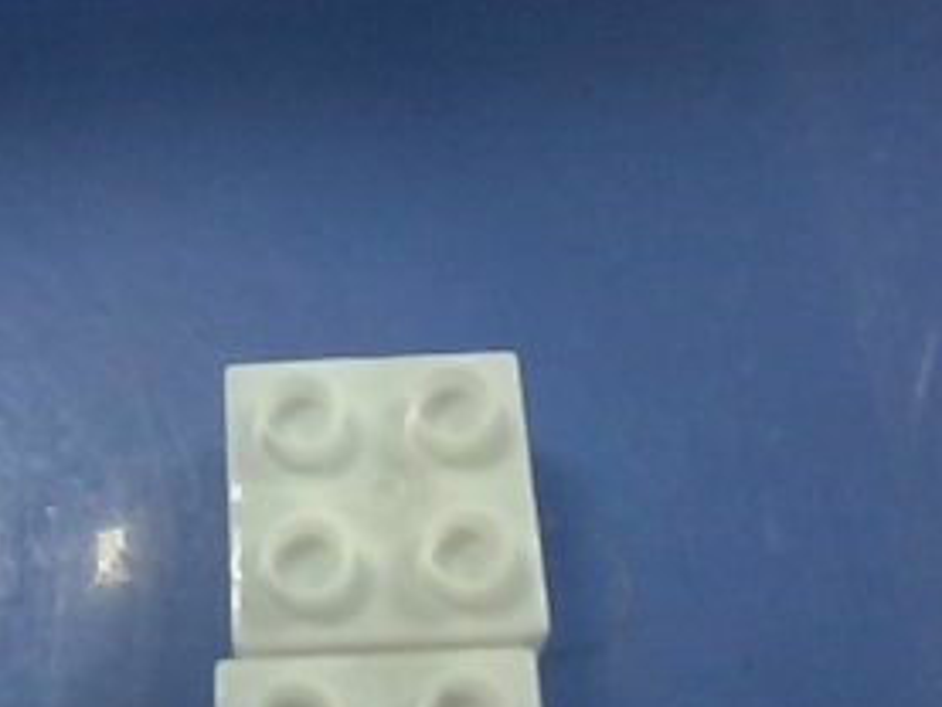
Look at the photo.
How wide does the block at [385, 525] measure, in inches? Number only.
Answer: 1.2
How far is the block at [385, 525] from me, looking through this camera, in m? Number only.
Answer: 0.163
